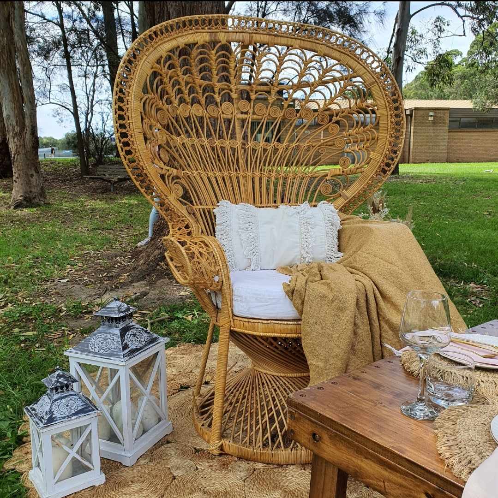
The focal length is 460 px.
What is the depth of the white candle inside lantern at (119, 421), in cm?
166.1
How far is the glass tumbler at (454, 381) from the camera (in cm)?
102.1
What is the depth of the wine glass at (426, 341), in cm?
99.3
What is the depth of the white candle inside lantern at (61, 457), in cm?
146.8
